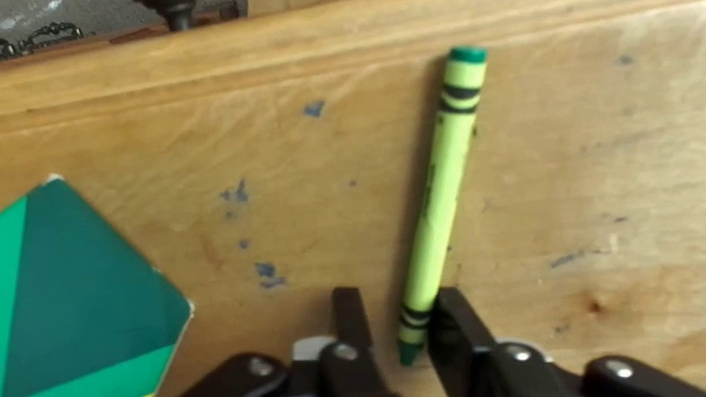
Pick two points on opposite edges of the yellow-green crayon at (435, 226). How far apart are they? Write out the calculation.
Physical size ≈ 9.0 cm
Opposite edges: (410, 364), (469, 46)
Apparent size = √((469 − 410)² + (364 − 46)²) = 323 px
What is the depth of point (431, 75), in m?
0.14
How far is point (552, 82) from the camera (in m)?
0.14
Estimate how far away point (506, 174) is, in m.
0.15
